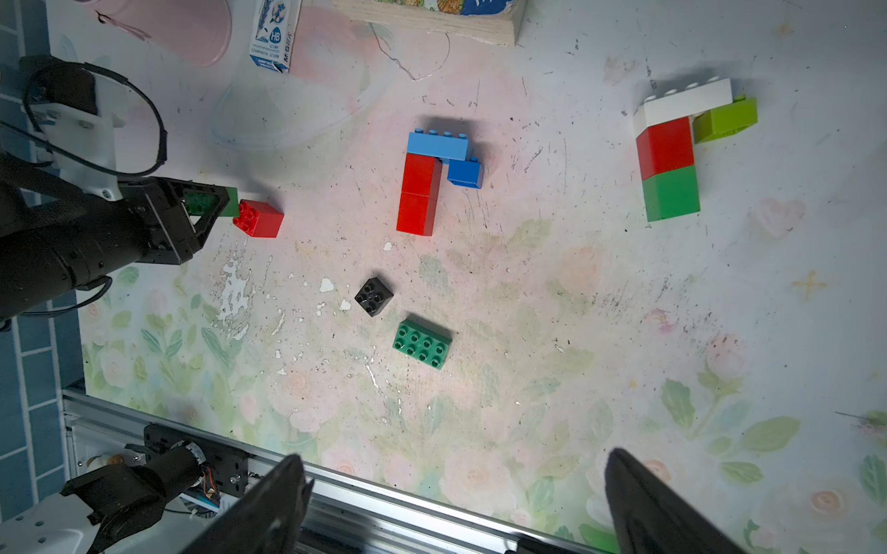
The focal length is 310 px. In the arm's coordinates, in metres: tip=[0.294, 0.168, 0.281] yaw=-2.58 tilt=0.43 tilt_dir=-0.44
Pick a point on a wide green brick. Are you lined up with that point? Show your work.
Wide green brick: pixel (672, 187)
Where the gripper would land: (506, 308)
Error right in the image ≈ 0.143 m
Error up in the image ≈ 0.115 m
Image right, in the arm's axes = (cos(yaw), sin(yaw)) = (cos(-2.58), sin(-2.58)) = (-0.846, -0.533)
Image up, in the arm's axes = (-sin(yaw), cos(yaw)) = (0.533, -0.846)
Move = error right * image right + error up * image up = 0.143 * (-0.846, -0.533) + 0.115 * (0.533, -0.846) = (-0.060, -0.174) m
Target = tip + move = (0.294, 0.168) + (-0.060, -0.174) = (0.234, -0.006) m
Length of the move = sqrt((-0.060)^2 + (-0.174)^2) = 0.184 m
Lined up (within 0.02 m)? 0.184 >= 0.02, so no
